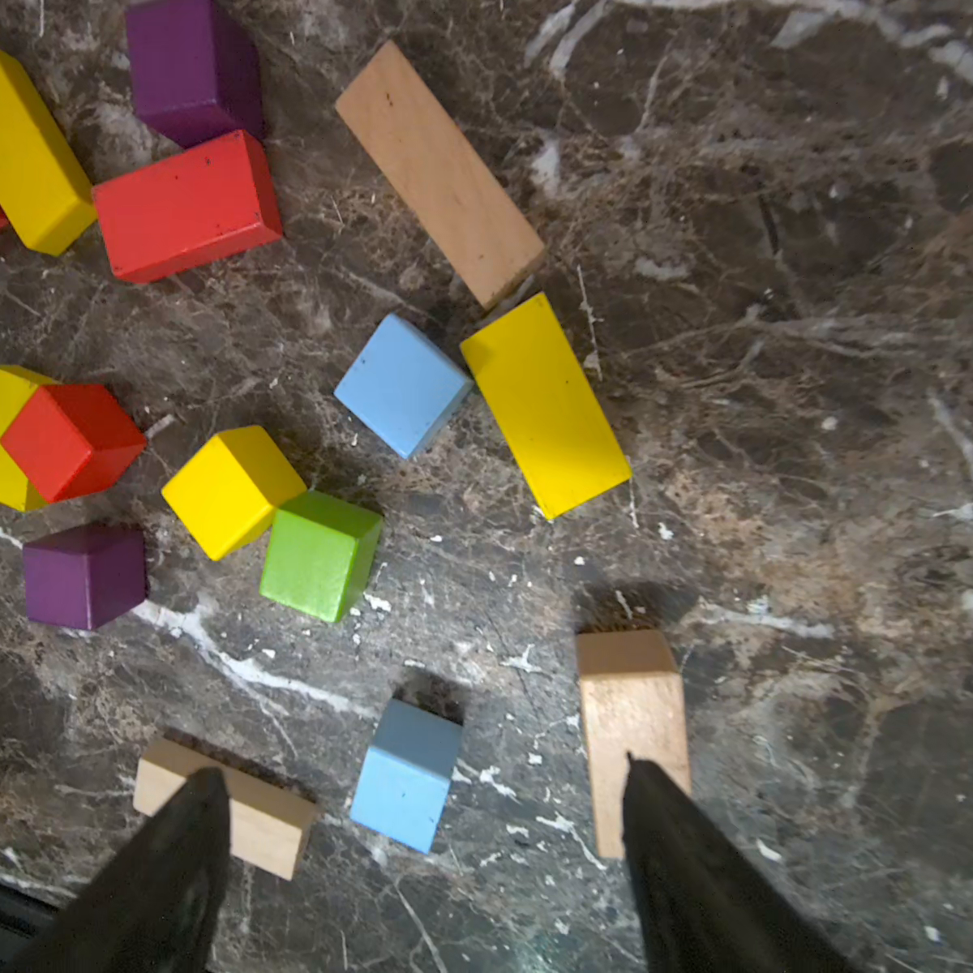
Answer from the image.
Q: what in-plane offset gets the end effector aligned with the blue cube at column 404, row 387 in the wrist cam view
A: The lateral and vertical move bringing the gripper in line with the blue cube at column 404, row 387 is 8 mm left and 39 mm up.
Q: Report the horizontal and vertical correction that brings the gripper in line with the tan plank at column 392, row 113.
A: The alignment correction needed for the tan plank at column 392, row 113 in the gripper frame is 12 mm left and 108 mm up.
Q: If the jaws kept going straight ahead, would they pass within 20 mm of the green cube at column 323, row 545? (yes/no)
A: No
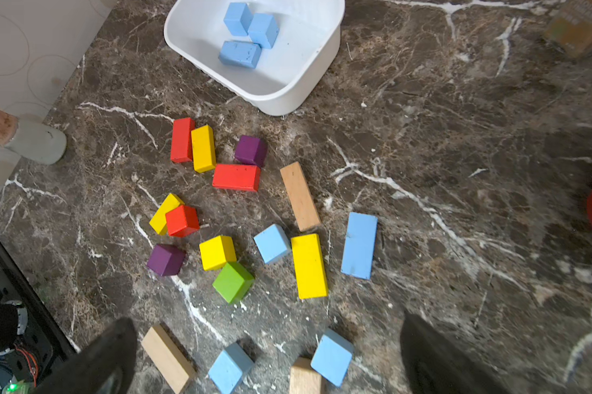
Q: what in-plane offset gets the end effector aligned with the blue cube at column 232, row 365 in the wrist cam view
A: The lateral and vertical move bringing the gripper in line with the blue cube at column 232, row 365 is 37 mm left and 197 mm down.
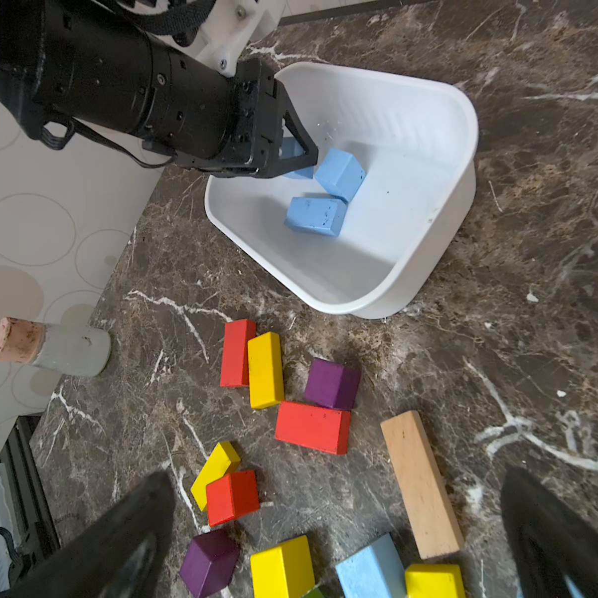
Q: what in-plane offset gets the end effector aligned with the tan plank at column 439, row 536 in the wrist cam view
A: The lateral and vertical move bringing the gripper in line with the tan plank at column 439, row 536 is 60 mm right and 117 mm down.
